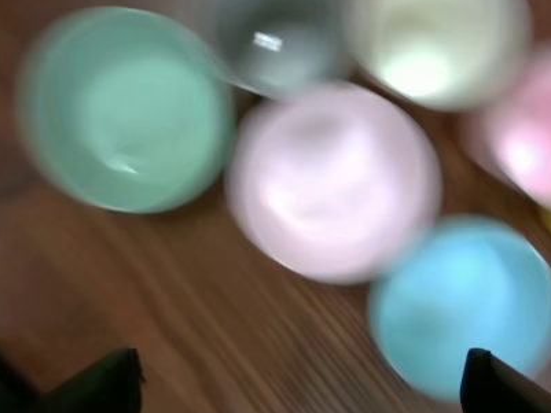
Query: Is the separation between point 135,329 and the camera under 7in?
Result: no
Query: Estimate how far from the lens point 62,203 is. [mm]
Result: 333mm
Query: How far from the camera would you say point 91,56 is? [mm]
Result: 316mm
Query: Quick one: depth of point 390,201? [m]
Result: 0.315m
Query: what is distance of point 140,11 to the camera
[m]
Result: 0.308m
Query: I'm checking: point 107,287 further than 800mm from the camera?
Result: no
